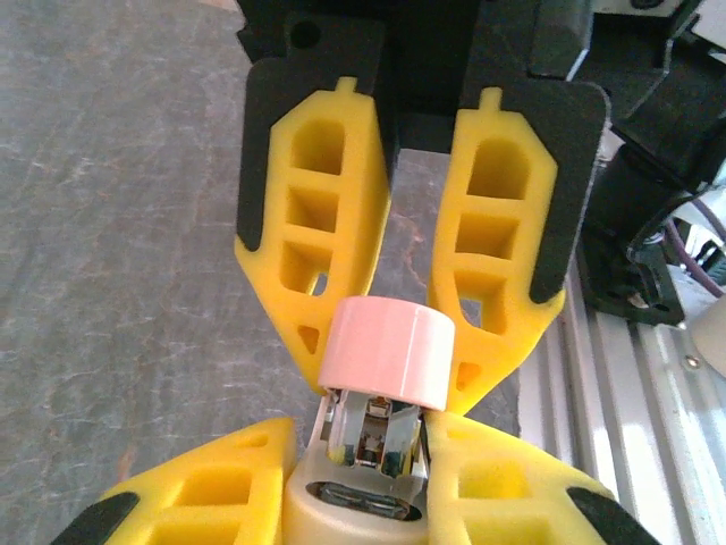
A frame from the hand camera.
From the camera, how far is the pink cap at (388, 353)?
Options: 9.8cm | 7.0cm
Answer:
7.0cm
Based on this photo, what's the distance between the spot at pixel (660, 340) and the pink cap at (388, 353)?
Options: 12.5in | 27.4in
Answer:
12.5in
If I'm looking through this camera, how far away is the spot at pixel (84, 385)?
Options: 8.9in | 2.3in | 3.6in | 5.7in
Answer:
8.9in
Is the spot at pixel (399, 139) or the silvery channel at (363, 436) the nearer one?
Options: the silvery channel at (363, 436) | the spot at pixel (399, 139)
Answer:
the silvery channel at (363, 436)
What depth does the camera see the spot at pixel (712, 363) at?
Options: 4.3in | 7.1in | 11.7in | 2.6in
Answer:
11.7in
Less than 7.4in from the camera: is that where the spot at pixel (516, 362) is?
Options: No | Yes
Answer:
Yes
